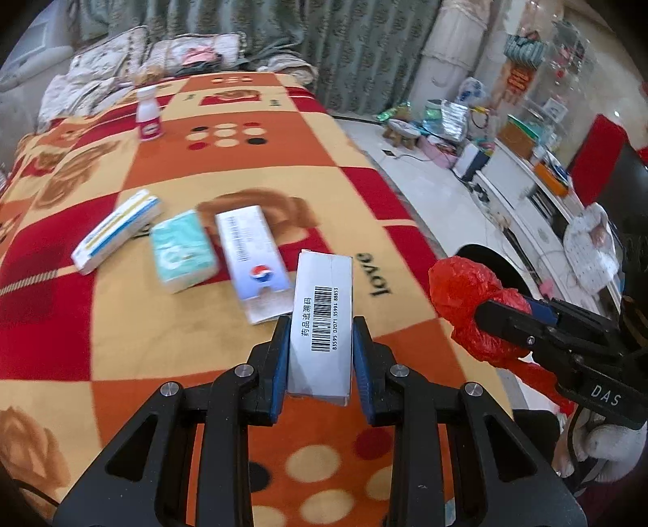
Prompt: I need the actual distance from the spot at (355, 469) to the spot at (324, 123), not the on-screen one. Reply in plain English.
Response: The straight-line distance between the spot at (355, 469) and the spot at (324, 123) is 58.4 cm.

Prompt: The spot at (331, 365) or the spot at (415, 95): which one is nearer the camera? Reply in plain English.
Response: Comparing how far the spot at (331, 365) and the spot at (415, 95) are from the camera, the nearer is the spot at (331, 365).

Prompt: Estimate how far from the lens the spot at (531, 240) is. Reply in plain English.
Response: In camera coordinates, the spot at (531, 240) has a depth of 117.4 cm.

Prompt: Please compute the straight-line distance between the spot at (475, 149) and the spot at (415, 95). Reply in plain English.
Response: The real-world distance between the spot at (475, 149) and the spot at (415, 95) is approximately 82.8 cm.

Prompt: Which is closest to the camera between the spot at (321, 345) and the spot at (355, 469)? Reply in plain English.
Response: Out of the spot at (321, 345) and the spot at (355, 469), closest to the camera is the spot at (321, 345).

